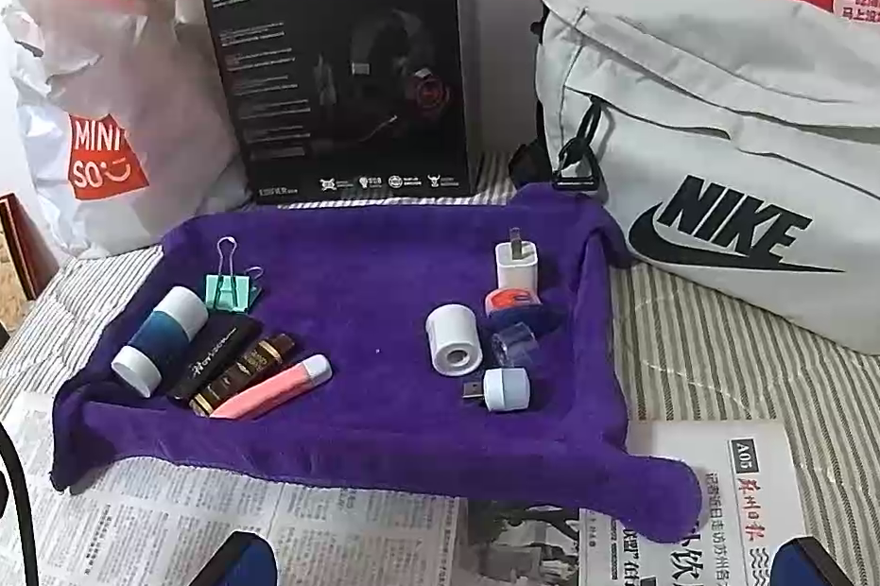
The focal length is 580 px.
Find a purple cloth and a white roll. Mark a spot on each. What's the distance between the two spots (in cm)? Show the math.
Purple cloth: at (352, 281), depth ~ 40.2 cm
White roll: at (452, 323), depth ~ 32.9 cm
Difference in the image plane ~ 9.1 cm
Depth difference = 40.2 - 32.9 = 7.3 cm
Distance = sqrt(difference in the image plane**2 + depth difference**2) = sqrt(9.1**2 + 7.3**2) = 11.7 cm
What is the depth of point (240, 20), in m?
0.356
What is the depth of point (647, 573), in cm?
25.7
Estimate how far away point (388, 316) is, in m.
0.374
